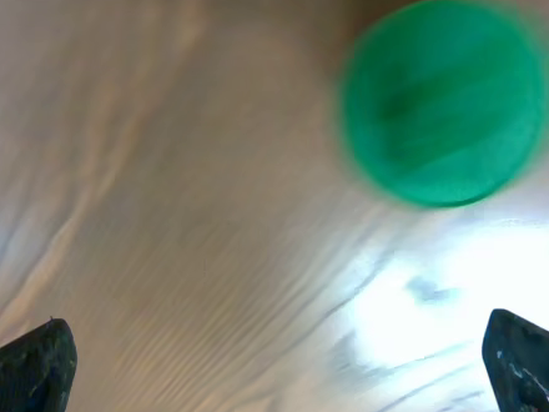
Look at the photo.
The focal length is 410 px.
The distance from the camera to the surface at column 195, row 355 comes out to 29.5 cm.
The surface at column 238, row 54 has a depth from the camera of 22.0 cm.
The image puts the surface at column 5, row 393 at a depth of 7.2 cm.
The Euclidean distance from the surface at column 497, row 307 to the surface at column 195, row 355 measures 20.1 cm.
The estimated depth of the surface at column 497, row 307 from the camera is 22.2 cm.
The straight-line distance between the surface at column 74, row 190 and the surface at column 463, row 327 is 26.5 cm.
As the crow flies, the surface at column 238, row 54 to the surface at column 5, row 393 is 19.0 cm.
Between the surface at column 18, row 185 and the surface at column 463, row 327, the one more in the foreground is the surface at column 463, row 327.
